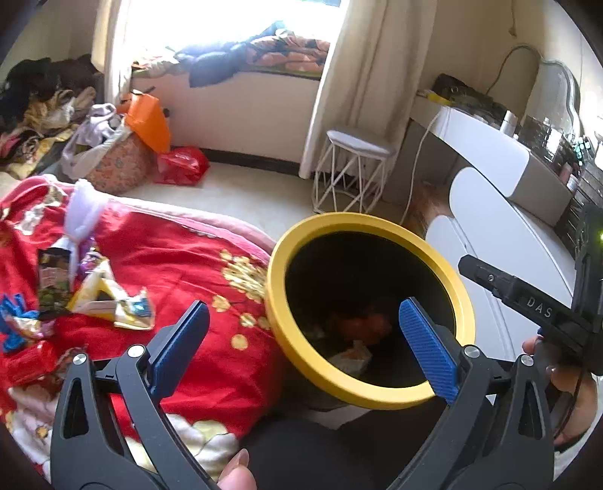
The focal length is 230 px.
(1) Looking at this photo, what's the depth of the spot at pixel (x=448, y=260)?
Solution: roughly 619 mm
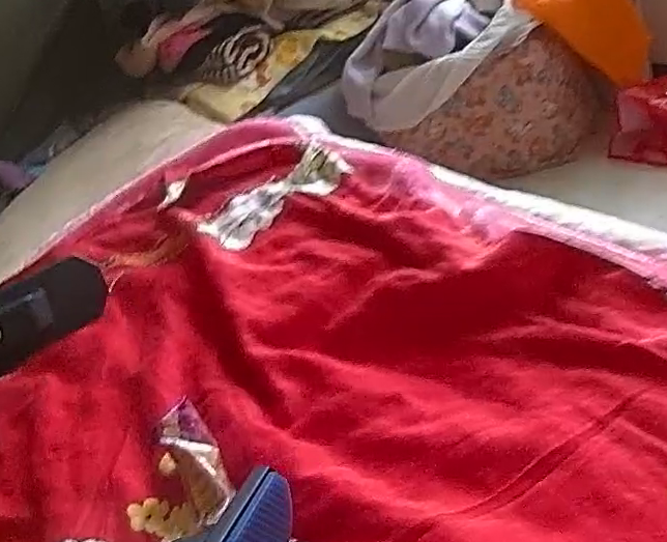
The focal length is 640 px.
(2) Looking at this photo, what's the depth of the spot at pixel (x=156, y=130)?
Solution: roughly 1277 mm
